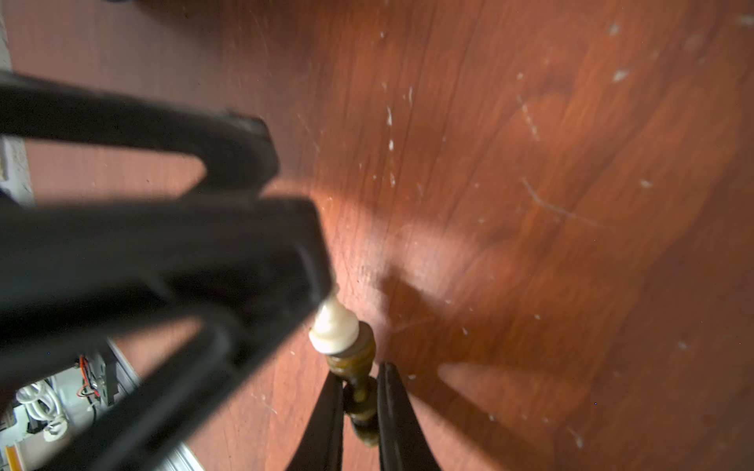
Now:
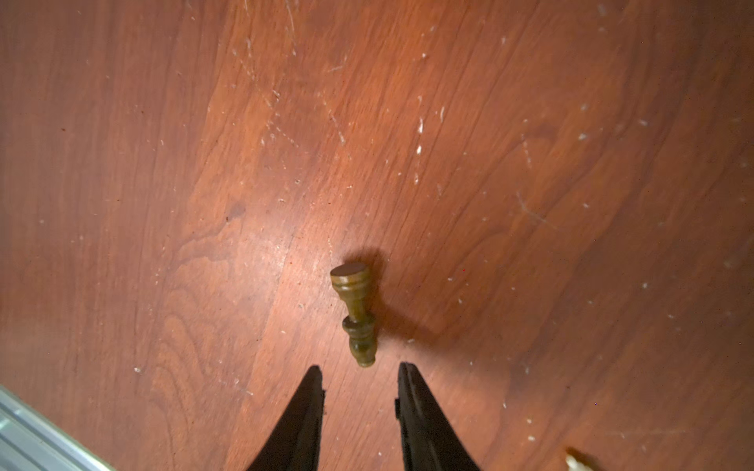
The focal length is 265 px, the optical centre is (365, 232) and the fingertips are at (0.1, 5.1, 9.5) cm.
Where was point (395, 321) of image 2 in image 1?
[391, 351]
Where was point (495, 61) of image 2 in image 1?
[466, 11]
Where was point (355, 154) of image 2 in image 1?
[330, 163]
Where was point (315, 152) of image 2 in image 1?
[298, 167]
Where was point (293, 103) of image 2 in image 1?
[275, 124]
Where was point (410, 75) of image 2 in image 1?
[371, 62]
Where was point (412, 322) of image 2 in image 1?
[411, 353]
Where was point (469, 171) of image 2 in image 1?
[452, 160]
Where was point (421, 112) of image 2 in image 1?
[388, 101]
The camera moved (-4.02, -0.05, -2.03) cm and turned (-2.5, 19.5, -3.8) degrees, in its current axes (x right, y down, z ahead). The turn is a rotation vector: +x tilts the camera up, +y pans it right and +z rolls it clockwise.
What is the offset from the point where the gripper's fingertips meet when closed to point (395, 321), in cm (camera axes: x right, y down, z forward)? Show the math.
In image 1: (391, 351)
Lens distortion: small
Without the rotation = (391, 351) rotated by (2.5, -19.5, 3.8) degrees = (292, 339)
Disparity in x = 292 − 395 = -103 px
Pixels from centre = 292 − 365 = -73 px
Depth = (focal length × move right − pixels from centre × move ahead) ÷ disparity = (265 × (-4.02) − (-73) × (-2.03)) ÷ (-103) = (-1065.3 − 148.19) ÷ (-103) = -1213.49 ÷ (-103) = 11.8 cm
Right of the camera ≈ 1.4 cm
Down from the camera ≈ 3.7 cm
From the fingertips = (right, down, depth) − fingertips = (1.4, 3.7, 11.8) − (0.1, 5.1, 9.5) = (1.3, -1.4, 2.3) cm
Between the fingers? no
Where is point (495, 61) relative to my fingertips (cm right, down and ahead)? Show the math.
In image 1: (466, 11)
Lens distortion: small
Without the rotation = (466, 11) rotated by (2.5, -19.5, 3.8) degrees = (387, 13)
Disparity in x = 387 − 495 = -108 px
Pixels from centre = 387 − 365 = 22 px
Depth = (focal length × move right − pixels from centre × move ahead) ÷ disparity = (265 × (-4.02) − 22 × (-2.03)) ÷ (-108) = (-1065.3 − (-44.66)) ÷ (-108) = -1020.64 ÷ (-108) = 9.5 cm
Right of the camera ≈ 4.7 cm
Down from the camera ≈ -5.8 cm
From the fingertips = (right, down, depth) − fingertips = (4.7, -5.8, 9.5) − (0.1, 5.1, 9.5) = (4.6, -10.9, 0.0) cm
Between the fingers? no
